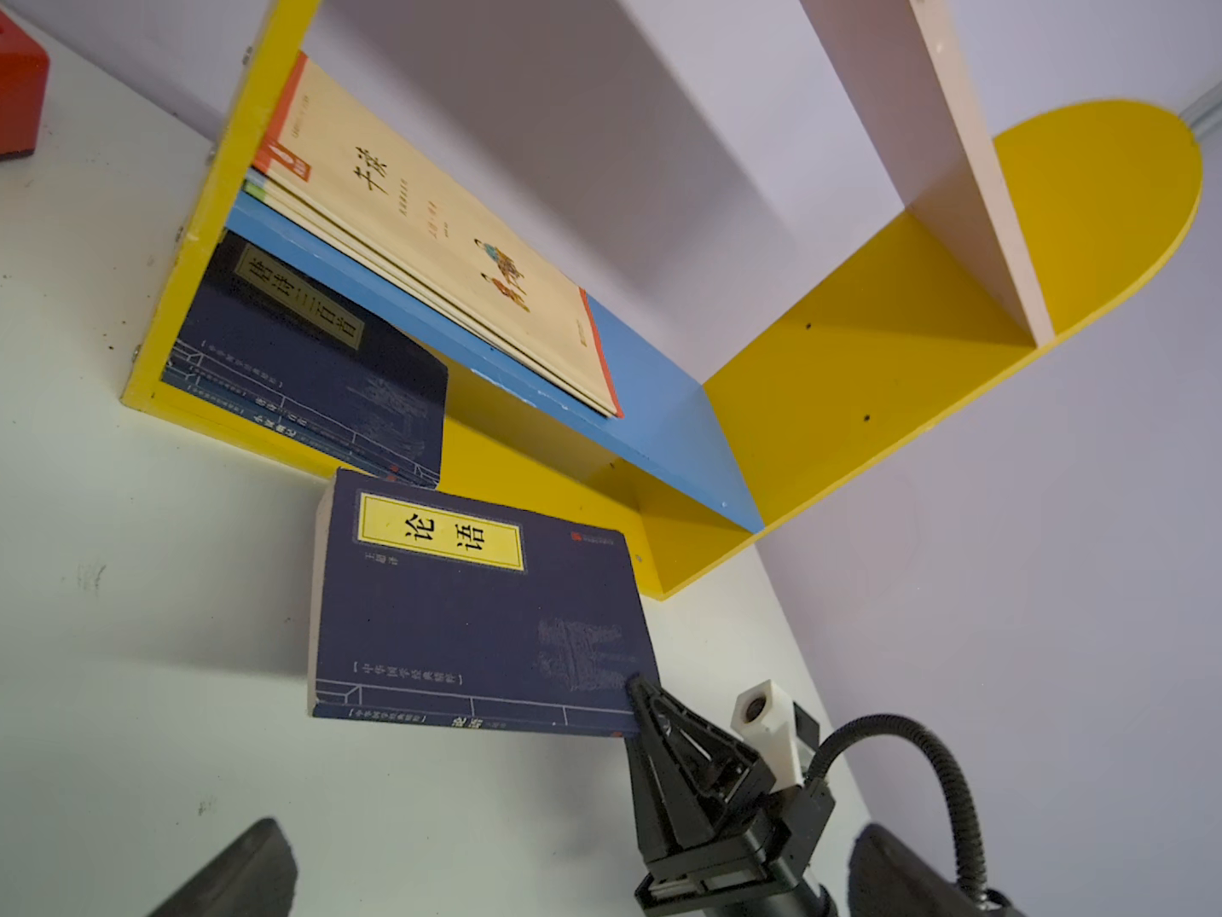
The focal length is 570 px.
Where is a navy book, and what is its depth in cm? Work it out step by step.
Position in the image: (477, 620)
Endpoints: (477, 727), (496, 505)
Size in pixels = √((496 - 477)² + (727 - 505)²) = 223 px
Real size ≈ 11.6 cm
Depth = focal length · real size / size in pixels = 570 · 11.6 / 223 = 29.7 cm
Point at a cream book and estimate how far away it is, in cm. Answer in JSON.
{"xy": [381, 200], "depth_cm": 33.6}
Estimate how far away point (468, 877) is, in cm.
33.8
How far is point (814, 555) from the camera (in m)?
0.926
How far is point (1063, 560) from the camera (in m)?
0.708
